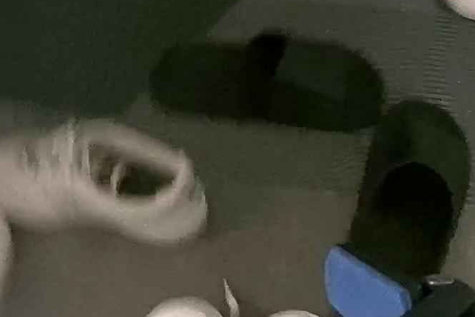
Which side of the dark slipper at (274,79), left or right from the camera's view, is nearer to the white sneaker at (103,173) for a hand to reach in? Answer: left
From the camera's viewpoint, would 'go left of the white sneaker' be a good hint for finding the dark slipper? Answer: no
